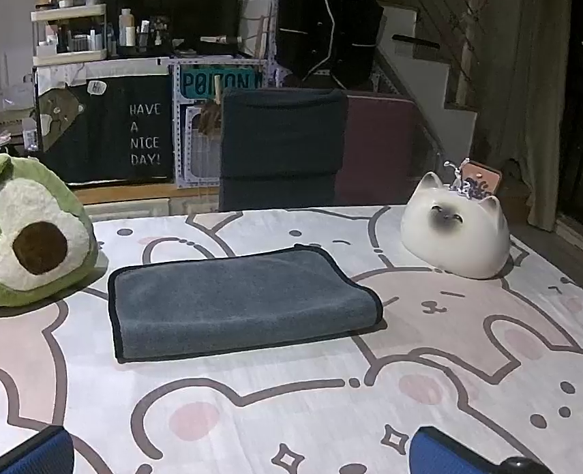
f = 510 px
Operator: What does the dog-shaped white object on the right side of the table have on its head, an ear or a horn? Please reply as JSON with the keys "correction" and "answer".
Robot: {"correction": "The white object is shaped like a cat, not a dog.", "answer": "It has pointed ears."}
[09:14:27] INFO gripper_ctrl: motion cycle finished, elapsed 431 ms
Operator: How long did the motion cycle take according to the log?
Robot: 431 ms
Operator: Which is the closer of the two, pixel (545, 217) or the green avocado plush @ (13, 240)?
Robot: The green avocado plush @ (13, 240) is closest.
Operator: How far back from the lens is the grey towel @ (243, 303)?
Robot: Somewhere near 58.0 cm.
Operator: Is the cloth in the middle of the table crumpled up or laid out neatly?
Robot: Laid out neatly
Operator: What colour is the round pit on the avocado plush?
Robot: The pit on the avocado plush is brown.
